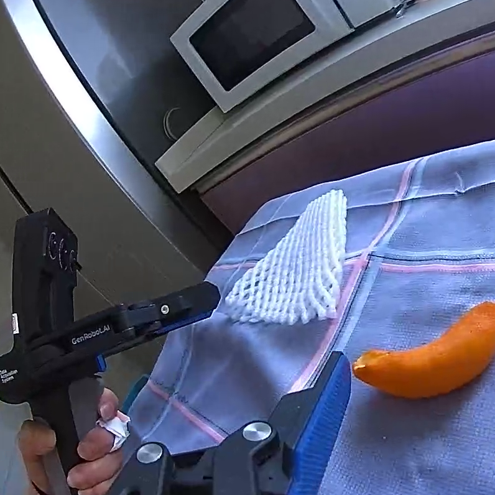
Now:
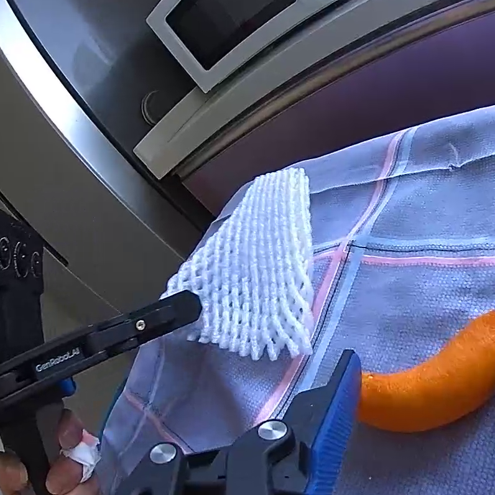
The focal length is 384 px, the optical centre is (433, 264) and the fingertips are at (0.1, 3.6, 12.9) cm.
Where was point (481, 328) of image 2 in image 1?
[477, 315]
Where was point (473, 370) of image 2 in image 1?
[471, 347]
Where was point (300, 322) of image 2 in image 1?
[327, 315]
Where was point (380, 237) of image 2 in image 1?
[396, 249]
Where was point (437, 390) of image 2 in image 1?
[441, 363]
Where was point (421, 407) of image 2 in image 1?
[428, 377]
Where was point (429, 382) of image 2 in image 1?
[435, 358]
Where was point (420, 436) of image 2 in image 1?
[427, 400]
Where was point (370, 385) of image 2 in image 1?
[387, 361]
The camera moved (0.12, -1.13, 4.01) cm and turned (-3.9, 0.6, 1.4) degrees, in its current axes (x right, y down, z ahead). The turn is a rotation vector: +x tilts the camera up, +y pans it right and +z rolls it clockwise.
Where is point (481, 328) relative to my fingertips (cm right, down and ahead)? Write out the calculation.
In image 1: (477, 315)
Lens distortion: small
Corrected for the turn = (477, 315) rotated by (3.9, -0.6, -1.4) degrees = (474, 288)
Shift in y = 288 − 328 = -40 px
Pixels from centre = 288 − 264 = 24 px
Depth = (focal length × move down − pixels from centre × move ahead) ÷ shift = (384 × (-1.13) − 24 × 4.01) ÷ (-40) = (-433.92 − 96.24) ÷ (-40) = -530.16 ÷ (-40) = 13.3 cm
Right of the camera = (x − centre x) × depth ÷ focal length = (481 − 433) × 13.3 ÷ 384 = 1.7 cm
Down from the camera = (y − centre y) × depth ÷ focal length = (328 − 264) × 13.3 ÷ 384 = 2.2 cm
Offset = (right, down, depth) − fingertips = (1.7, 2.2, 13.3) − (0.1, 3.6, 12.9) = (1.6, -1.4, 0.4) cm
Between the fingers? maybe
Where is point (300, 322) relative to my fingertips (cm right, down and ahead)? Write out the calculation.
In image 1: (327, 315)
Lens distortion: small
Corrected for the turn = (327, 315) rotated by (3.9, -0.6, -1.4) degrees = (324, 291)
Shift in y = 291 − 322 = -31 px
Pixels from centre = 291 − 264 = 27 px
Depth = (focal length × move down − pixels from centre × move ahead) ÷ shift = (384 × (-1.13) − 27 × 4.01) ÷ (-31) = (-433.92 − 108.27) ÷ (-31) = -542.19 ÷ (-31) = 17.5 cm
Right of the camera ≈ -6.4 cm
Down from the camera ≈ 2.8 cm
Offset = (right, down, depth) − fingertips = (-6.4, 2.8, 17.5) − (0.1, 3.6, 12.9) = (-6.5, -0.8, 4.6) cm
Between the fingers? no
